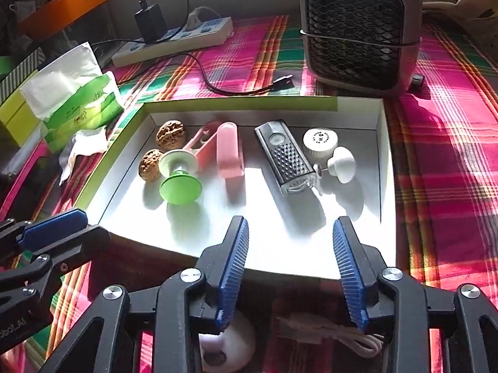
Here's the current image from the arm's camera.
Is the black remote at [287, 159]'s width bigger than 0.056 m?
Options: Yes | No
No

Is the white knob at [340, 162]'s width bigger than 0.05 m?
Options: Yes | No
No

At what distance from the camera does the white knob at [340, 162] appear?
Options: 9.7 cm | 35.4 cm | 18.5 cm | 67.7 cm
18.5 cm

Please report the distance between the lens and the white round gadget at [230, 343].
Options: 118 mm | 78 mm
118 mm

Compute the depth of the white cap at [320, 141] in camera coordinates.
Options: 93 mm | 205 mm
205 mm

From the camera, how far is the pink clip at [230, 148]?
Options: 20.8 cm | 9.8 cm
20.8 cm

